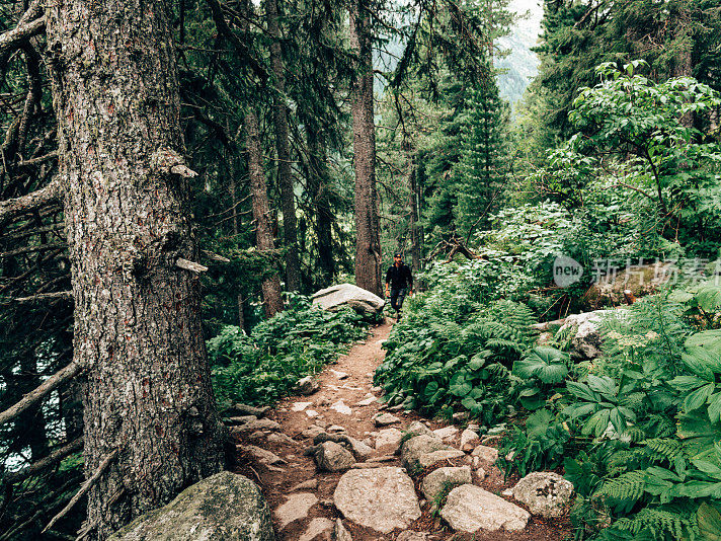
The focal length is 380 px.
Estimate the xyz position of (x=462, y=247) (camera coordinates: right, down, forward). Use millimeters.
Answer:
(2372, -528, 8793)

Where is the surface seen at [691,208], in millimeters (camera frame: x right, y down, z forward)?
(4768, -897, 5352)

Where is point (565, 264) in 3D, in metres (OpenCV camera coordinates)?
(3.19, -0.09, 5.83)

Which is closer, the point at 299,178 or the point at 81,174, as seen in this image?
the point at 81,174

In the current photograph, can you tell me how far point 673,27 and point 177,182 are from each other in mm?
14565

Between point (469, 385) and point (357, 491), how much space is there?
161 centimetres

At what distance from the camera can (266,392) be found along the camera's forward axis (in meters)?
6.00

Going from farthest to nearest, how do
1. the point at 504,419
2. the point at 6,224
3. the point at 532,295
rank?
the point at 532,295, the point at 504,419, the point at 6,224

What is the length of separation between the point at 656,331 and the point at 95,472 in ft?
11.8

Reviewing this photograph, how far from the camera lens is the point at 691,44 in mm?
9999

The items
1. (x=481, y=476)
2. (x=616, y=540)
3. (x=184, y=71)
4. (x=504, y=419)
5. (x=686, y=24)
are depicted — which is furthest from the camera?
(x=686, y=24)

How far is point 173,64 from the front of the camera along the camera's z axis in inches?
113

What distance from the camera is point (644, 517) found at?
161 centimetres

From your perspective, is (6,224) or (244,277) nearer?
(6,224)

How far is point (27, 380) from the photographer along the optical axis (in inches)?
140

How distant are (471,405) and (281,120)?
33.2 ft

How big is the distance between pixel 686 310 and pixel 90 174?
419 cm

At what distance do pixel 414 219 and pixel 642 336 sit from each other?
24.7 meters

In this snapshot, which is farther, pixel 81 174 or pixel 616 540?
pixel 81 174

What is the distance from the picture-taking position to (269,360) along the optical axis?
705 centimetres

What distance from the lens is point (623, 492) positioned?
172 cm

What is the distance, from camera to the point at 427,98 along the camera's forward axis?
8.95 metres

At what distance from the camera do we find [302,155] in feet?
43.5
